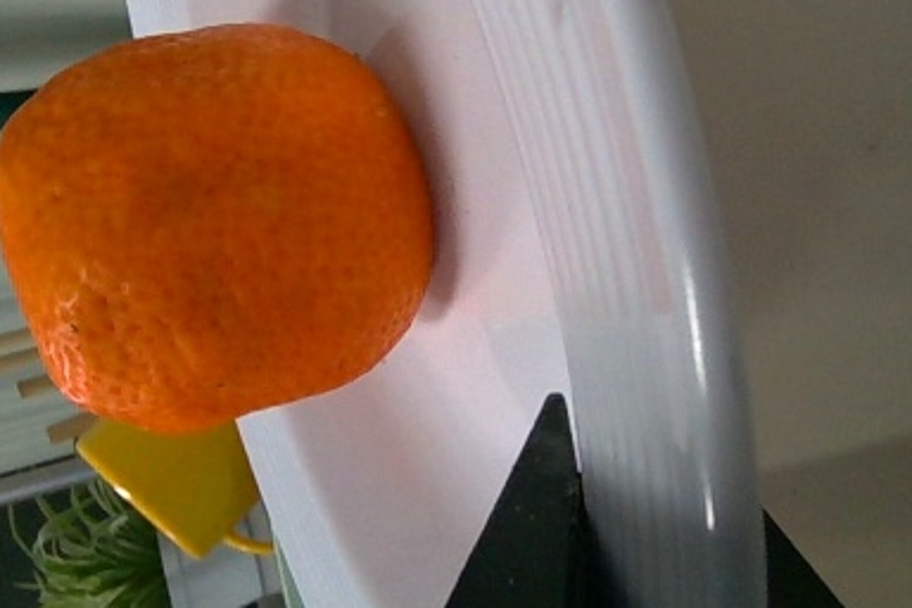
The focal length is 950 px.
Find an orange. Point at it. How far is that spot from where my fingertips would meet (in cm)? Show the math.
Where the fingertips would meet: at (581, 421), depth ≈ 10.0 cm
Orange: at (212, 203), depth ≈ 13.3 cm
Forward = object depth - fingertip depth = 13.3 - 10.0 = 3.3 cm
Right of the fingertips ≈ -4.9 cm
Down from the fingertips ≈ -2.3 cm
Straight-line distance = √(forward² + right² + down²) = √(3.3² + (-4.9)² + (-2.3)²) = 6.3 cm
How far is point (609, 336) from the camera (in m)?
0.070
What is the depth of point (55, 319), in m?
0.131
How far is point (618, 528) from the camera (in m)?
0.075
